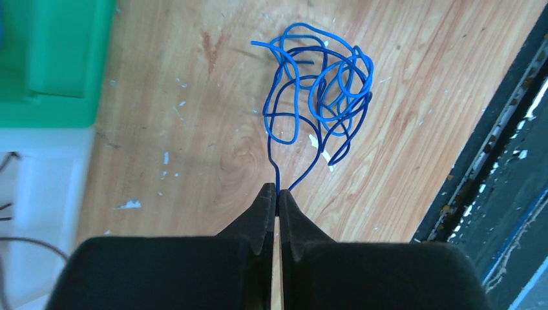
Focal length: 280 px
[INFO] camera range to the point at (x=27, y=176): 0.13 m
[INFO] the point at (x=403, y=64) depth estimate: 0.19 m
[INFO] the point at (x=336, y=194) / the point at (x=57, y=120) distance: 0.18 m
